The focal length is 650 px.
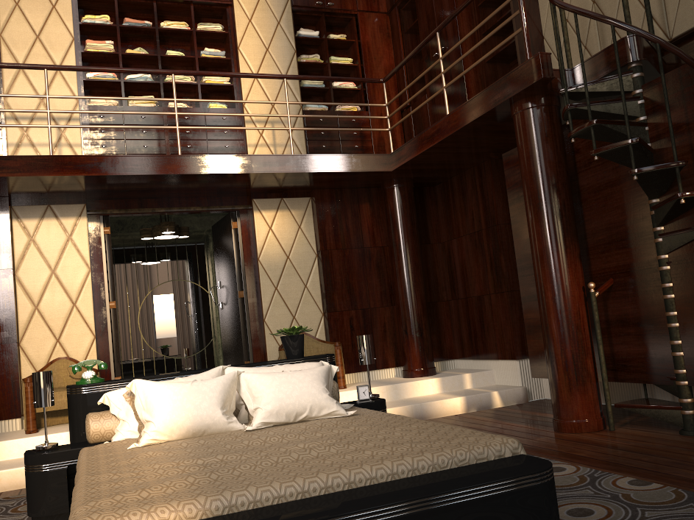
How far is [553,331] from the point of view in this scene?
4.23 metres

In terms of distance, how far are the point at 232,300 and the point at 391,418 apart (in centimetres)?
374

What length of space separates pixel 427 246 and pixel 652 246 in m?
3.04

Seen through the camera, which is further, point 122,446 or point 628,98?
point 628,98

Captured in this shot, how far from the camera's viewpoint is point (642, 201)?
397 cm

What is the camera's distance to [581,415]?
4.12 metres

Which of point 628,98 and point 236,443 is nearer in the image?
point 236,443

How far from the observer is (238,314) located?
248 inches

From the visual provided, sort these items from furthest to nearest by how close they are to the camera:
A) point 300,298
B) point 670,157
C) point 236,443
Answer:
point 300,298 > point 670,157 > point 236,443

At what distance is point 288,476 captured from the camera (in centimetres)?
201

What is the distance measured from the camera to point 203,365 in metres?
7.78

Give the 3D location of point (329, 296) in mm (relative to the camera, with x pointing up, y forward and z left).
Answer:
(-358, 6336, 172)

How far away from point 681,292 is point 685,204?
0.52 metres

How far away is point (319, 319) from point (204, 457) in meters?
3.98

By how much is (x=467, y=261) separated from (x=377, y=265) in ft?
2.91

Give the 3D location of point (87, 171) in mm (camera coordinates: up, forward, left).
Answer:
(692, 5072, 2022)

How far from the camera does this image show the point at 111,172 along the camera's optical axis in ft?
16.9

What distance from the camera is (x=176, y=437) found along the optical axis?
2949mm

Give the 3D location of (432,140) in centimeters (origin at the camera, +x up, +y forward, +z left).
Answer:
(97, 531, -69)

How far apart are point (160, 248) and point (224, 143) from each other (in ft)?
6.72

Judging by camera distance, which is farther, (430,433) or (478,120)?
(478,120)

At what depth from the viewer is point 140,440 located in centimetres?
290

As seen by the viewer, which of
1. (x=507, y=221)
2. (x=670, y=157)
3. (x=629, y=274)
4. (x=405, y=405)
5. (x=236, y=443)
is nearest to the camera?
(x=236, y=443)
